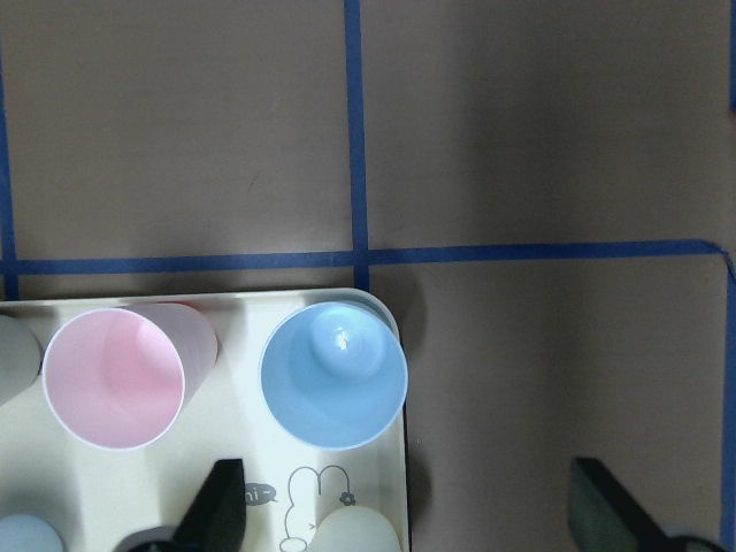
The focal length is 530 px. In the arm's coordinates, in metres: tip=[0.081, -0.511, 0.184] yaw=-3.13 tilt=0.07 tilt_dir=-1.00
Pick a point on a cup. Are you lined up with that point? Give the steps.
Cup: pixel (121, 370)
Going straight down, the gripper lands at: (405, 377)
Gap right in the picture ≈ -0.175 m
Gap up in the picture ≈ -0.005 m
Picture right, in the arm's axes = (cos(yaw), sin(yaw)) = (cos(-3.13), sin(-3.13)) = (-1.000, -0.012)
Picture up, in the arm's axes = (-sin(yaw), cos(yaw)) = (0.012, -1.000)
Move = gap right × picture right + gap up × picture up = -0.175 × (-1.000, -0.012) + (-0.005) × (0.012, -1.000) = (0.175, 0.007) m
New position = tip + move = (0.081, -0.511) + (0.175, 0.007) = (0.256, -0.504) m
Distance to move = √(0.175² + 0.007²) = 0.175 m
Lined up (within 0.02 m)? 0.175 ≥ 0.02, so no
